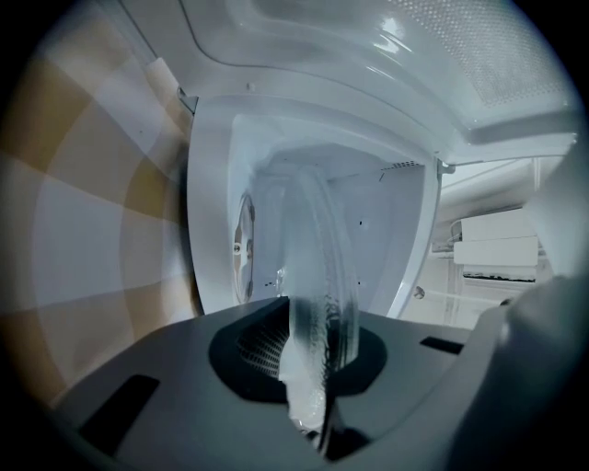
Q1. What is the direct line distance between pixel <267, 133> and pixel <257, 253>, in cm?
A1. 30 cm.

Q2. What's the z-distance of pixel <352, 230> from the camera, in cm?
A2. 26 cm.

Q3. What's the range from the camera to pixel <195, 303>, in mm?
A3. 109 mm.

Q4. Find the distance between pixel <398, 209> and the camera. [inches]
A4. 5 in.

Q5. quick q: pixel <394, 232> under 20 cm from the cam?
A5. Yes.

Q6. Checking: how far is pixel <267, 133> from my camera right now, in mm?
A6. 95 mm.

